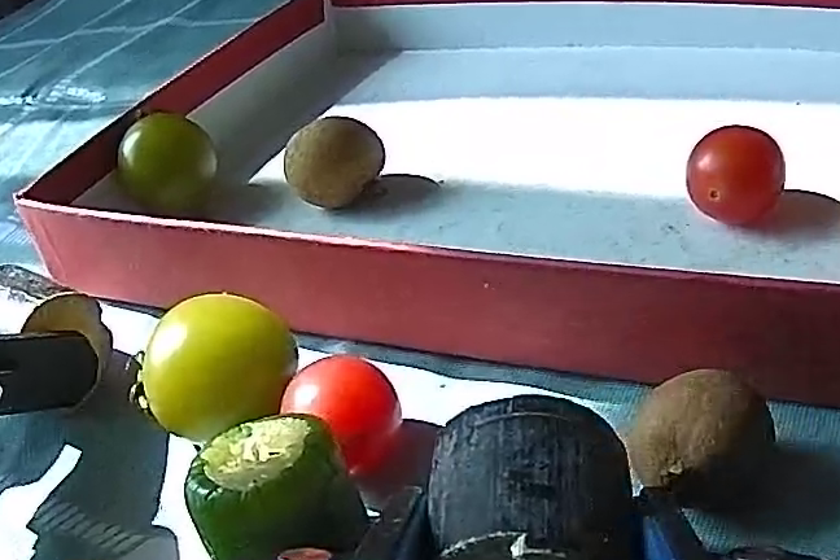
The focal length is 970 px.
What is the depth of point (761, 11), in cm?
33.5
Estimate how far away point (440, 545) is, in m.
0.12
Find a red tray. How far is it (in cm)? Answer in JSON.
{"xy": [536, 103], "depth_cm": 33.2}
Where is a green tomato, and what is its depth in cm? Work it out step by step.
Pixel: (218, 359)
Edges: (188, 438), (244, 298)
Size in pixels = √((244 − 188)² + (438 − 298)²) = 151 px
Actual size ≈ 3.3 cm
Depth = focal length × actual size / size in pixels = 970 × 3.3 / 151 = 21.2 cm
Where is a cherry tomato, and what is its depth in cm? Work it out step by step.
Pixel: (736, 167)
Edges: (686, 175), (784, 175)
Size in pixels = 784 − 686 = 98 px
Actual size ≈ 2.6 cm
Depth = focal length × actual size / size in pixels = 970 × 2.6 / 98 = 25.7 cm
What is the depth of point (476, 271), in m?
0.20
